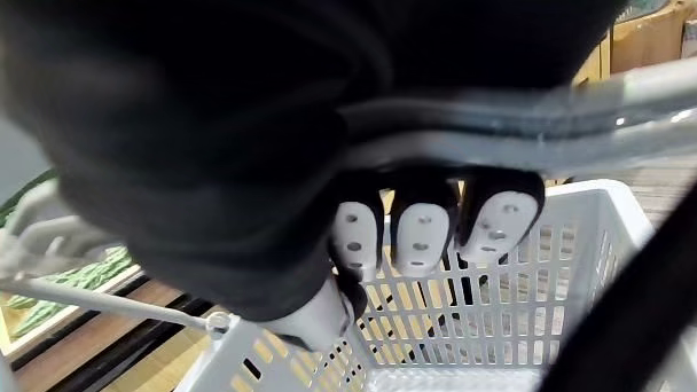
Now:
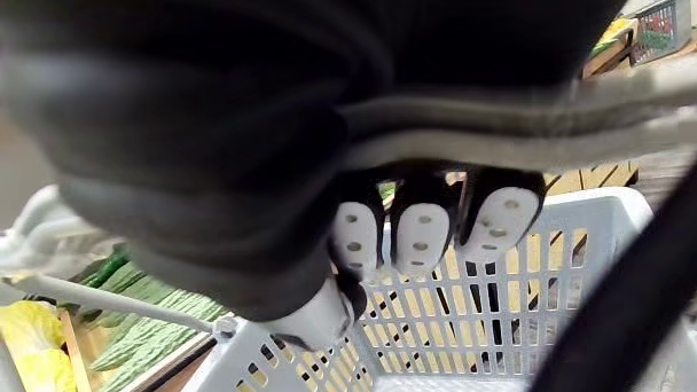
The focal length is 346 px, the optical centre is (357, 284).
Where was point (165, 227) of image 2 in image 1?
on the gripper
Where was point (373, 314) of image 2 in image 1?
hidden
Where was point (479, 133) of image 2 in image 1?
on the gripper
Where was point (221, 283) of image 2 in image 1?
on the gripper
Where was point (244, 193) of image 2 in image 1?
on the gripper
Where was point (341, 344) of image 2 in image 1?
hidden
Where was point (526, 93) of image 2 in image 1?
on the gripper
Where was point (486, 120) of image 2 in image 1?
on the gripper
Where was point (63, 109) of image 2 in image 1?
on the gripper
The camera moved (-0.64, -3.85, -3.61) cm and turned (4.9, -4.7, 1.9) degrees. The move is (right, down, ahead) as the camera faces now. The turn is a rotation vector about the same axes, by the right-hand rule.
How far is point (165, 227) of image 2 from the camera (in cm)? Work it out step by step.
Match in image 1: it moves with the camera, so can't triangulate
Depth ≈ 5.8 cm
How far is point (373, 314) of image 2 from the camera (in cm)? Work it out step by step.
Match in image 1: hidden, so can't triangulate
Depth ≈ 34.6 cm
